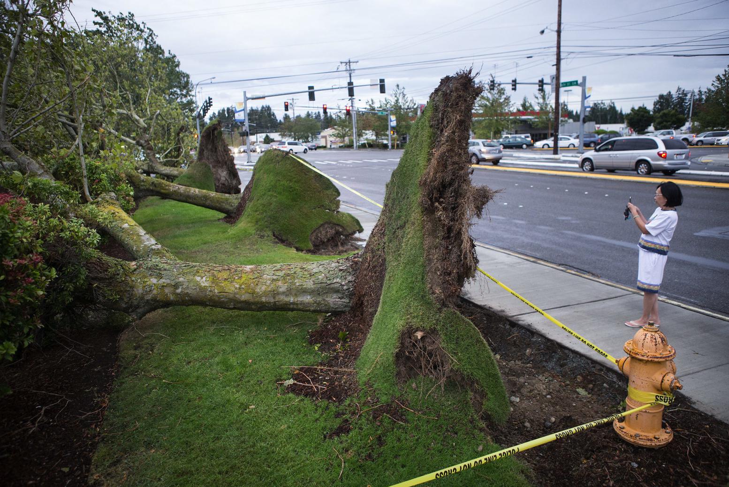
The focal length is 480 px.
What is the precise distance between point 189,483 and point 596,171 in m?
24.8

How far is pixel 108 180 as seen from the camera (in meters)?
9.10

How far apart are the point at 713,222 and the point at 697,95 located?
75625mm

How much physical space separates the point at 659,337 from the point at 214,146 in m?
13.3

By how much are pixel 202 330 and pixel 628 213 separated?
4.93m

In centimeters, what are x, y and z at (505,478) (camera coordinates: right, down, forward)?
(91, 151, 310)

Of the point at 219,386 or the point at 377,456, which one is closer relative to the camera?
the point at 377,456

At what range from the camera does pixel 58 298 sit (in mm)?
4504

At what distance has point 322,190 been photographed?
9.82 metres

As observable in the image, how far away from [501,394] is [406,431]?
83cm

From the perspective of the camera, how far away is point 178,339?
526 centimetres

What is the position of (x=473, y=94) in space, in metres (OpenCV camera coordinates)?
(0.90, -1.24, 4.01)

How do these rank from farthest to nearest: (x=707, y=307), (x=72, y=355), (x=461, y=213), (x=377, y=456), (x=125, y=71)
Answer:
(x=125, y=71), (x=707, y=307), (x=72, y=355), (x=461, y=213), (x=377, y=456)

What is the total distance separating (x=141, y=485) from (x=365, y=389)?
5.54ft

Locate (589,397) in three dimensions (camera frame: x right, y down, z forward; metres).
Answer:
(1.92, 1.31, 4.11)

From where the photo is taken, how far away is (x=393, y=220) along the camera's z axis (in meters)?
4.71

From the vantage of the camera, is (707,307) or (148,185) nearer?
(707,307)

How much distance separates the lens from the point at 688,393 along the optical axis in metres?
3.98

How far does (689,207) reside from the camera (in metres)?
12.7

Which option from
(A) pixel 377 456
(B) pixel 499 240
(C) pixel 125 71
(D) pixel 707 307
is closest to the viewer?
(A) pixel 377 456

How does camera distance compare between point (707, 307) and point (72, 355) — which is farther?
point (707, 307)

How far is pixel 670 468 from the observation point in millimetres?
3215

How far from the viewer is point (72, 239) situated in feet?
15.3
